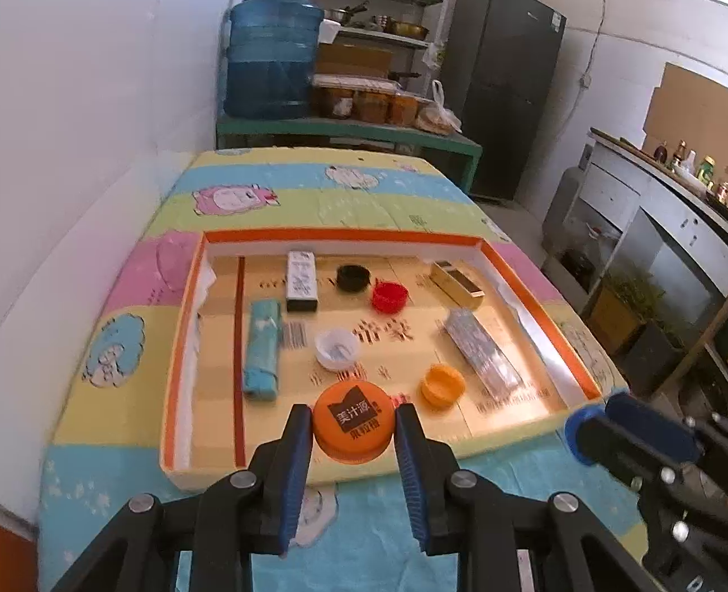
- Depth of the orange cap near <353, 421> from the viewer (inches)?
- Roughly 4.5 in from the viewpoint.
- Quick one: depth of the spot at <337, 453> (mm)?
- The spot at <337, 453> sits about 109 mm away.
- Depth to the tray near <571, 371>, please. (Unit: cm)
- Somewhere near 24.7 cm.
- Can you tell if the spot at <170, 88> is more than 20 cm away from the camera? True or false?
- True
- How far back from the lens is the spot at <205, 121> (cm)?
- That's 66.7 cm.
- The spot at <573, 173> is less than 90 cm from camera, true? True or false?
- False
